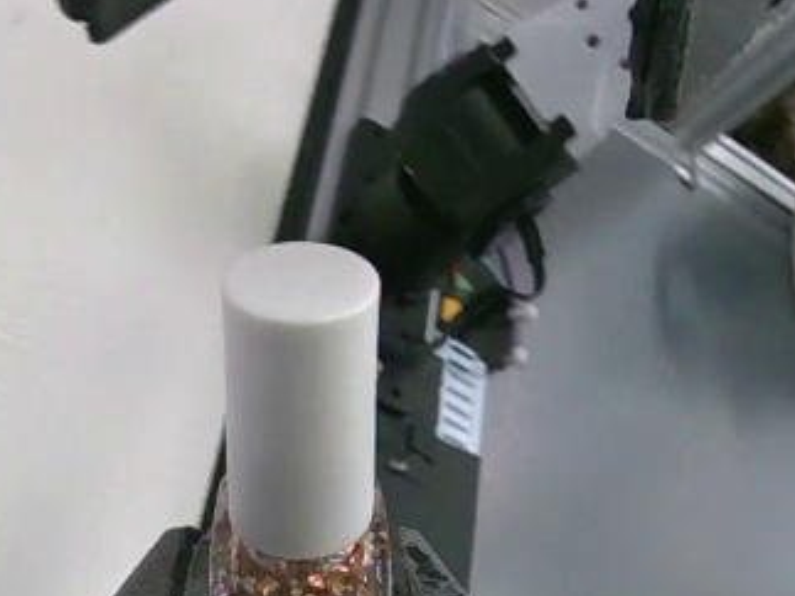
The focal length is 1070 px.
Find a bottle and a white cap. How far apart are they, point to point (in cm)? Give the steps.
Bottle: pixel (299, 535), depth ≈ 11.4 cm
White cap: pixel (299, 284), depth ≈ 10.4 cm
Gap across the image ≈ 2.5 cm
Depth gap = 11.4 - 10.4 = 1.0 cm
Straight-line distance = √(gap across the image² + depth gap²) = √(2.5² + 1.0²) = 2.7 cm
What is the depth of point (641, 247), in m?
0.77
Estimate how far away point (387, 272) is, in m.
0.59
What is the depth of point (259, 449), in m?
0.11
